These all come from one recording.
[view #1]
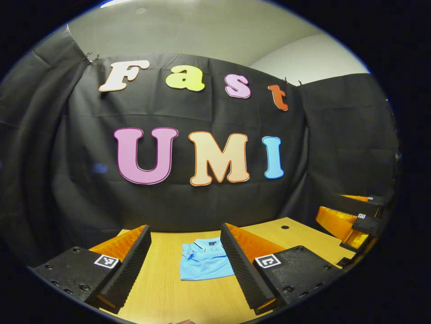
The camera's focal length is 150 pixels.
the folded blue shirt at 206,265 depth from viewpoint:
39 cm
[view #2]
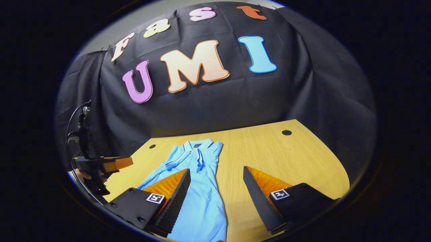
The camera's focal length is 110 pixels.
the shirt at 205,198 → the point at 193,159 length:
23 cm
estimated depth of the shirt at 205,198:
26 cm
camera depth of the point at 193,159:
46 cm
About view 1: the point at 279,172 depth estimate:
84 cm
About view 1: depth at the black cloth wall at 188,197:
68 cm
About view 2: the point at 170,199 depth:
7 cm
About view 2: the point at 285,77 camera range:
47 cm
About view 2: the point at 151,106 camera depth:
62 cm
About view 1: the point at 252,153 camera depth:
78 cm
